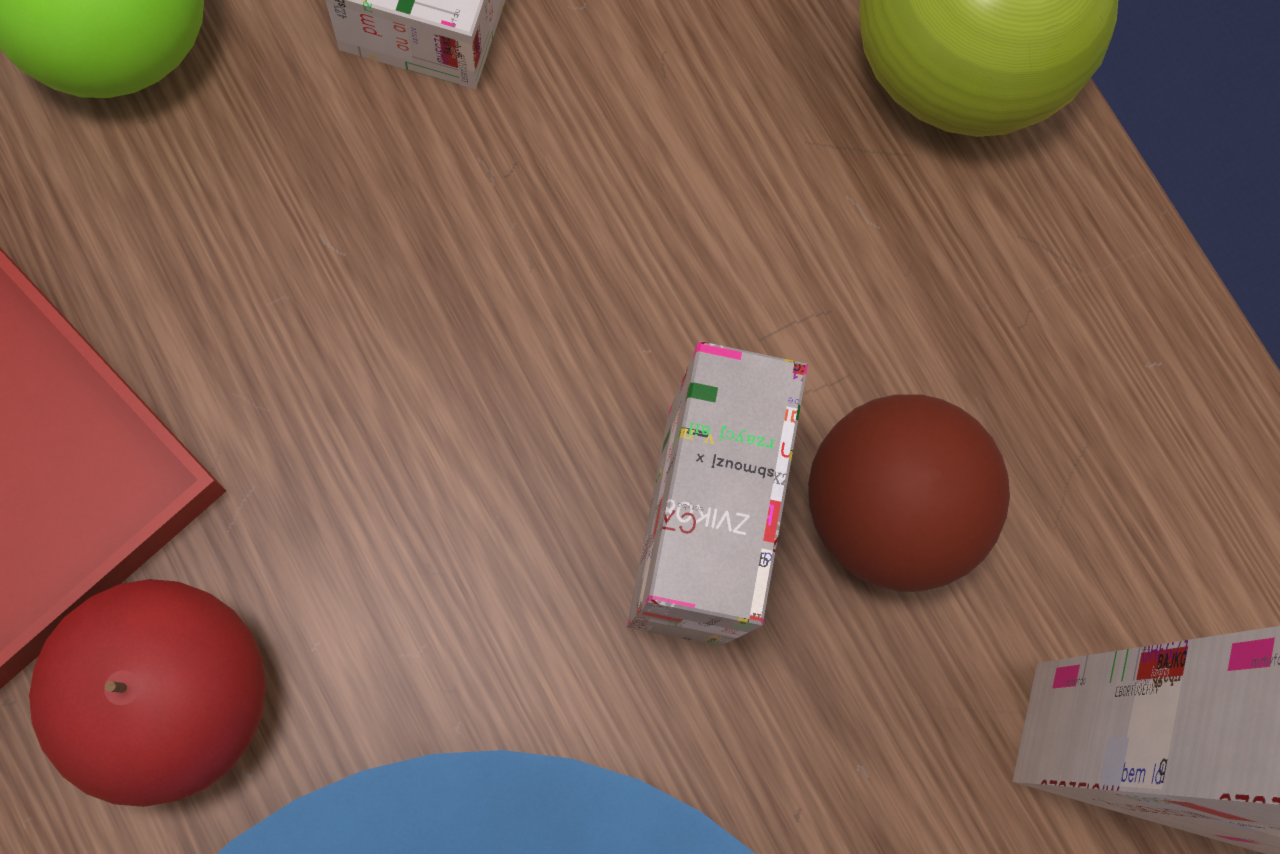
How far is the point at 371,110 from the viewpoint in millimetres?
451

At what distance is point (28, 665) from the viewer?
407 mm

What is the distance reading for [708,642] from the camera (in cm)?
41.7

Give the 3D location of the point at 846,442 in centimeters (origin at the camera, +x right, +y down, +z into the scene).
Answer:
(5.7, 0.4, 39.4)

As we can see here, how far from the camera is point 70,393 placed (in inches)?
16.59

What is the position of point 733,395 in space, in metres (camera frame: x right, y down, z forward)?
(0.023, -0.008, 0.357)

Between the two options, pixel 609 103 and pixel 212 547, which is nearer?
pixel 212 547

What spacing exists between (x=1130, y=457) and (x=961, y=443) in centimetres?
8.9

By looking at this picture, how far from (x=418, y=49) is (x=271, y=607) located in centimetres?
17.5

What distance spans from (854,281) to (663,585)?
0.149 meters

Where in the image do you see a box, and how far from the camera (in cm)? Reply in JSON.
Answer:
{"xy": [718, 496], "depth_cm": 35.1}

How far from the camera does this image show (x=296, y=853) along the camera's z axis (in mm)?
385

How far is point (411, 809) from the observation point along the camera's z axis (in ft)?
1.281

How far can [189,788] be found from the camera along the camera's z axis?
1.212 ft

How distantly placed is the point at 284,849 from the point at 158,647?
0.225ft

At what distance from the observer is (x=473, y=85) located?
45.2cm

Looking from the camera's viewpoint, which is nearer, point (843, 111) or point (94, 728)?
point (94, 728)
